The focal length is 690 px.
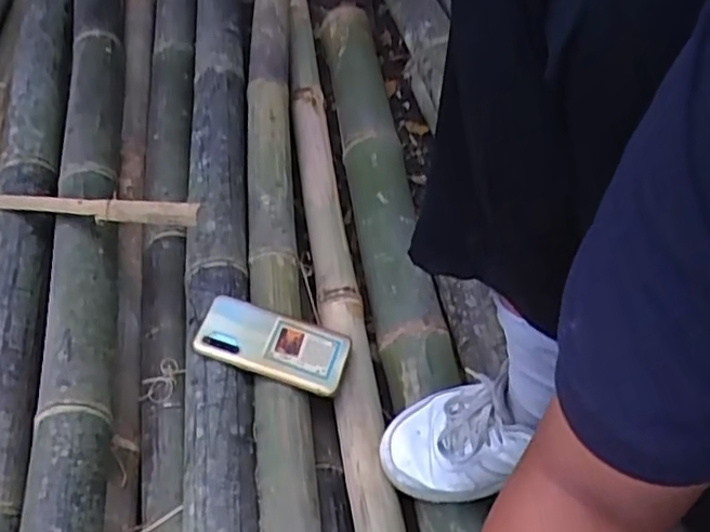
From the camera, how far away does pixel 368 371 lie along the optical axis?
782mm

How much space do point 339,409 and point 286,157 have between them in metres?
0.365

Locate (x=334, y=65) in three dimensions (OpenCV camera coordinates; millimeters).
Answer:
(-35, -349, 1203)

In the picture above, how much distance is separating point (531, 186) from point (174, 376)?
1.596 ft

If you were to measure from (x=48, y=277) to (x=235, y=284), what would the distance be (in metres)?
0.232

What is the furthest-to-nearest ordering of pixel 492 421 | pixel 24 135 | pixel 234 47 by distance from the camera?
pixel 234 47 → pixel 24 135 → pixel 492 421

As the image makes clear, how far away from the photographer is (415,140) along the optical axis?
110.6cm

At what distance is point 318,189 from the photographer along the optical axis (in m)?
1.012

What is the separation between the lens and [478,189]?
1.549 feet

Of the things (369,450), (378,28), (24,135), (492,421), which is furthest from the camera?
(378,28)

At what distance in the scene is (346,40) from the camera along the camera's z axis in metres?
1.191

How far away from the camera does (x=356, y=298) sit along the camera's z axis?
0.839m

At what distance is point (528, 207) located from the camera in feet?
1.573

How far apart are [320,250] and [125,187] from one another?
30.4 centimetres

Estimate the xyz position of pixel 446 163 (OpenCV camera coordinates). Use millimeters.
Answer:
(63, -71, 477)

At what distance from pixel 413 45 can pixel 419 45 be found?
0.027 meters

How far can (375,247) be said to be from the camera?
872 millimetres

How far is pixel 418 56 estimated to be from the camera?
3.444ft

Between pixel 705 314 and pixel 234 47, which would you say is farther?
pixel 234 47

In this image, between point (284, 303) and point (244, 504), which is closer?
point (244, 504)

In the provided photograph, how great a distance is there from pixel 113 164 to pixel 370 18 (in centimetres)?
62.3

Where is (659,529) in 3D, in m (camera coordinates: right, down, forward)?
(0.161, 0.140, 0.366)

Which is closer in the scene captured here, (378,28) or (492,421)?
(492,421)
